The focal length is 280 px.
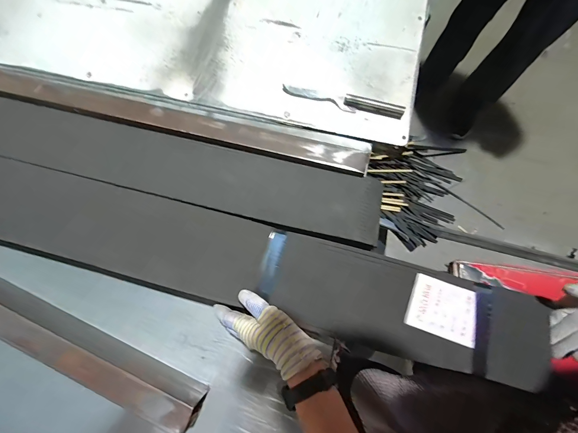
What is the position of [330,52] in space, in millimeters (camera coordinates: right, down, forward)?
(91, -355, 605)

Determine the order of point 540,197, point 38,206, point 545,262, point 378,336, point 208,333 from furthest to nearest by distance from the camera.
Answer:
point 540,197 → point 545,262 → point 38,206 → point 208,333 → point 378,336

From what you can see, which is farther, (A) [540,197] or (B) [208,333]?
(A) [540,197]

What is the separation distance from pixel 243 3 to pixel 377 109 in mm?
399

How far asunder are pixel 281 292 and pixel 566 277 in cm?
49.2

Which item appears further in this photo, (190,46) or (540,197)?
(540,197)

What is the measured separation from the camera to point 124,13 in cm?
63.6

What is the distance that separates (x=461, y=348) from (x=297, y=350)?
241 mm

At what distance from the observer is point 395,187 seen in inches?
52.48

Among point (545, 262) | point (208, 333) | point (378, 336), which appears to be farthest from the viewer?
point (545, 262)

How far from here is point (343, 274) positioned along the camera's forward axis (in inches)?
16.42

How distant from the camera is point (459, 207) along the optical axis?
4.625 ft

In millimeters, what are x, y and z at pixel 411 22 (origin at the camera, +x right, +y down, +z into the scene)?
(275, -436, 629)

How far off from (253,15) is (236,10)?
0.041m

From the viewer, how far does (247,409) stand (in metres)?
0.432

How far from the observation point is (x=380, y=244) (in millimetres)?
1403

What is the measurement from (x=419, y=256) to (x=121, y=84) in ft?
4.327

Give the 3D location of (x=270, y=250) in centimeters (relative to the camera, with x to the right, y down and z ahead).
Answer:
(-2.7, 5.2, 42.4)

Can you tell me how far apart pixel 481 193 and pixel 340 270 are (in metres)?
1.392

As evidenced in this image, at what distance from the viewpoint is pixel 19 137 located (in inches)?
20.36

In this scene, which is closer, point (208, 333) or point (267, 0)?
point (208, 333)

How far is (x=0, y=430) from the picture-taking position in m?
0.431

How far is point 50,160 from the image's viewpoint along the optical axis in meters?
0.544
